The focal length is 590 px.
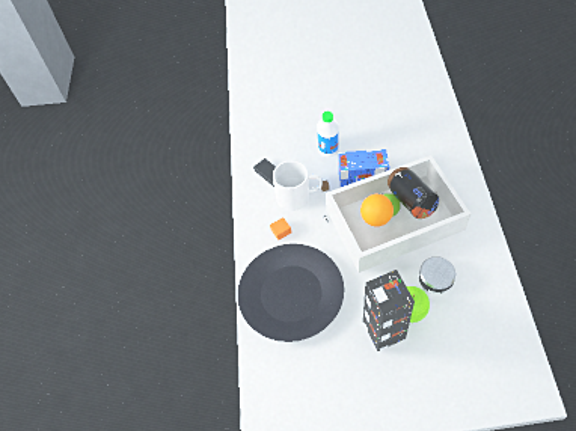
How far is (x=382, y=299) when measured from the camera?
116.6cm

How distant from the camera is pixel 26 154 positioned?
262.3 centimetres

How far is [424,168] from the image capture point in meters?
1.52

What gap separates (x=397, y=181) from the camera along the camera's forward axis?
1.43m

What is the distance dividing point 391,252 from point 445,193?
0.22 m

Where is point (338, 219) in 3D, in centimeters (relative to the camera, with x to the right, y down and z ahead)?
(12.5, 0.9, 143.1)

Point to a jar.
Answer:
(413, 193)

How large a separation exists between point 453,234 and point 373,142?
359mm

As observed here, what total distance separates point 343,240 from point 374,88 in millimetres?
547

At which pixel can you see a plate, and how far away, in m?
(290, 293), 1.408 m

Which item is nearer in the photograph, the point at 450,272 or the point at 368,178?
the point at 450,272

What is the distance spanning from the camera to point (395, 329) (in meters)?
1.25

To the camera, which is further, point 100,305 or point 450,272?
point 100,305

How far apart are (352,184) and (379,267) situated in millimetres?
218

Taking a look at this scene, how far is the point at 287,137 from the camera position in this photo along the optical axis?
167.2 cm

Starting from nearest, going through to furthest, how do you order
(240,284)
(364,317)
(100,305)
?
(364,317) < (240,284) < (100,305)

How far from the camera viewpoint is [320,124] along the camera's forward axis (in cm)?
154.3

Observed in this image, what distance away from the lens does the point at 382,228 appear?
4.869 feet

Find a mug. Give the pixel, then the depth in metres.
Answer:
(293, 178), 1.559 metres

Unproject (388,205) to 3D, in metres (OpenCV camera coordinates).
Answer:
(0.241, -0.023, 1.391)

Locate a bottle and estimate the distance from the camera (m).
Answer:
[327, 134], 1.543 m
